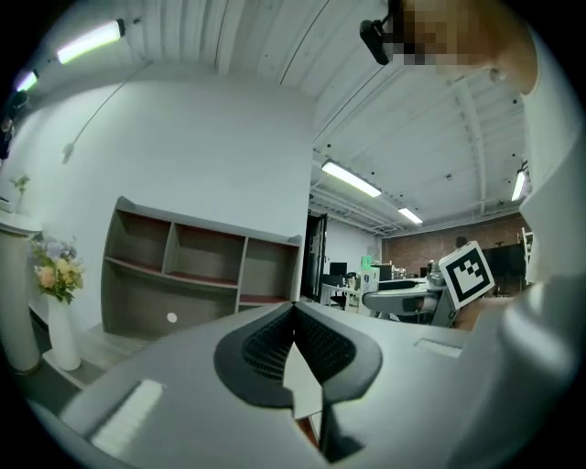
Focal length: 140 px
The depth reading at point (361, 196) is 9 ft.
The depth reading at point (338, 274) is 10 ft.
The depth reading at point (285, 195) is 3 ft.
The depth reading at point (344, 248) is 12 ft.
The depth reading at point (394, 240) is 13 ft.
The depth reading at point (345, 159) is 7 ft.
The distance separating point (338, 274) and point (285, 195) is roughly 9 ft.
